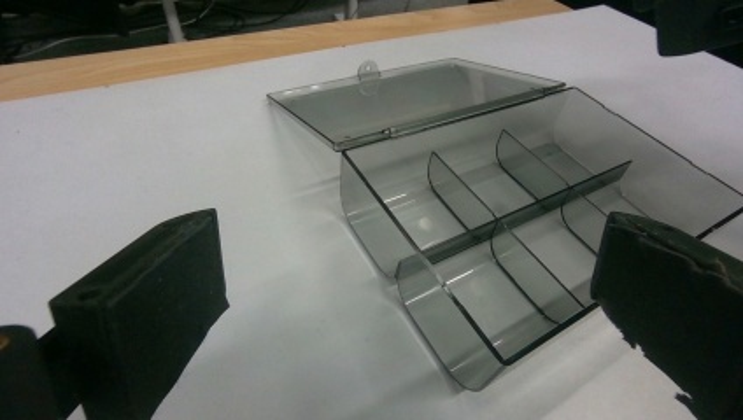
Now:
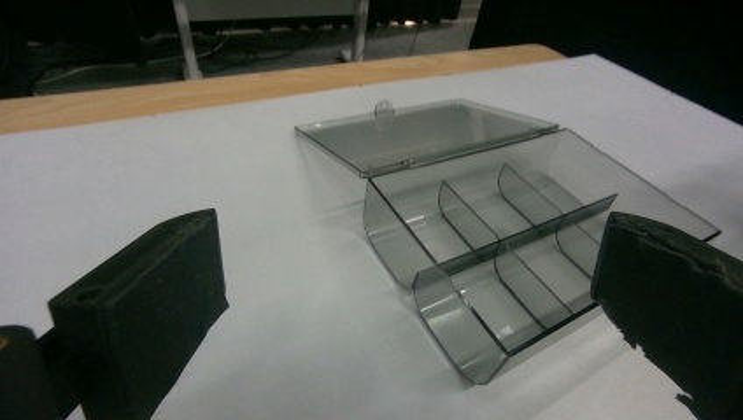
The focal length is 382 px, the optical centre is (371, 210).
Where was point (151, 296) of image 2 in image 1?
on the gripper
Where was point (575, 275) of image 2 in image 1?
[583, 255]
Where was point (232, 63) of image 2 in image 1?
[220, 31]
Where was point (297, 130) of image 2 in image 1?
[269, 98]
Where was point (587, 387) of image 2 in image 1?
[597, 386]
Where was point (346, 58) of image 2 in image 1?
[339, 21]
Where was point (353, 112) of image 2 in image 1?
[334, 76]
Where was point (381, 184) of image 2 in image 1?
[357, 158]
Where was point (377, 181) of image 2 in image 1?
[353, 154]
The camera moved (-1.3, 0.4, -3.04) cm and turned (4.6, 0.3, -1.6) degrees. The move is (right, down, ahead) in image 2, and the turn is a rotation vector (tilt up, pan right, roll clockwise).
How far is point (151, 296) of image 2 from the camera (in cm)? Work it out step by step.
In image 1: it moves with the camera, so can't triangulate
Depth by eye ≈ 6.2 cm
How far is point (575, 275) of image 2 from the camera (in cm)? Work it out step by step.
In image 1: (583, 255)
Lens distortion: small
Without the rotation = (583, 255) rotated by (-4.6, -0.3, 1.6) degrees = (581, 292)
Shift in y = 292 - 275 = 17 px
Pixels from centre = 292 - 210 = 82 px
Depth = (focal length * move down - pixels from centre * move ahead) / shift = (382 * 0.4 - 82 * (-3.04)) / 17 = (152.8 - (-249.28)) / 17 = 402.08 / 17 = 23.7 cm
